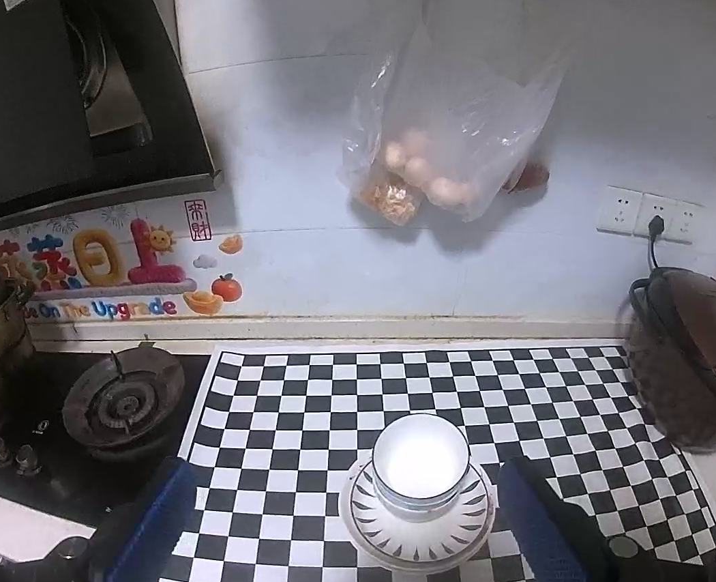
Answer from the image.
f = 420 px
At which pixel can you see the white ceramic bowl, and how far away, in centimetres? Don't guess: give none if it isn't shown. [419, 458], 44.9 cm
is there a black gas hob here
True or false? true
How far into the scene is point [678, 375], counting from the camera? 51.2 cm or so.
